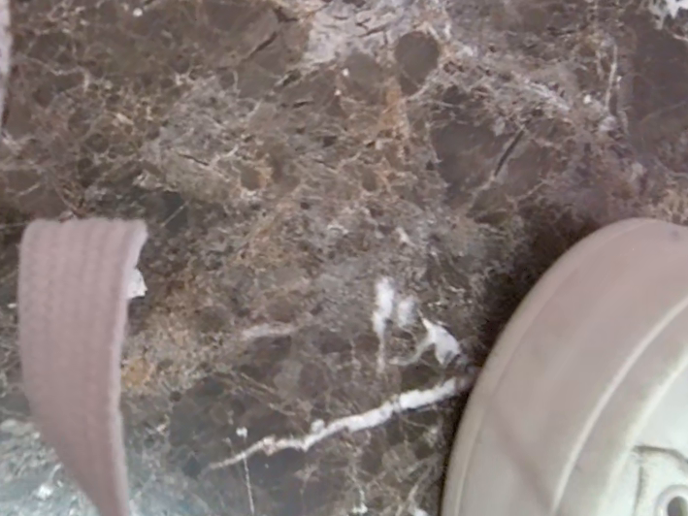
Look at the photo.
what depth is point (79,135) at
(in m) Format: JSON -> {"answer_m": 0.137}
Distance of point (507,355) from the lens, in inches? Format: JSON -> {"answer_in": 9.4}
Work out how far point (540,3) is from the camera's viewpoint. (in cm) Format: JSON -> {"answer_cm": 22.9}
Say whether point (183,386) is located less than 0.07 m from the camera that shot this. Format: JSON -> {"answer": false}
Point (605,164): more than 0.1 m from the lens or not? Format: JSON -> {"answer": true}
